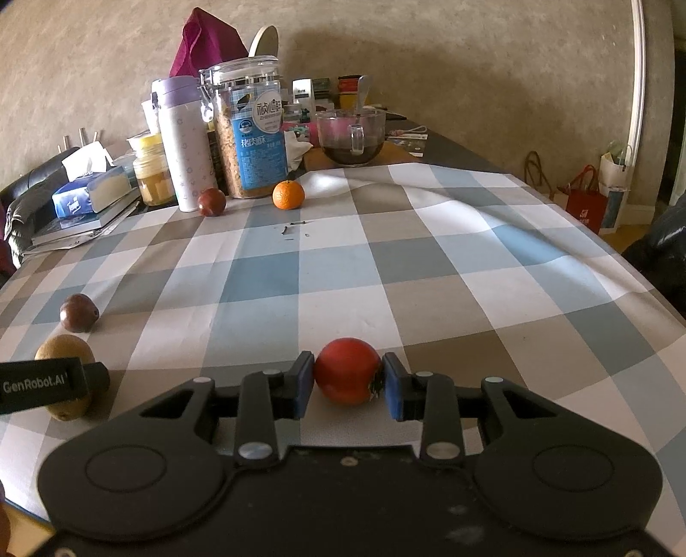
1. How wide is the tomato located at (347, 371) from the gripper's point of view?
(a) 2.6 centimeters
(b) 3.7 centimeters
(a)
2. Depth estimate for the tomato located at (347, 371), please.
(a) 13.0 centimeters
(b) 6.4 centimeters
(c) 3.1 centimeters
(a)
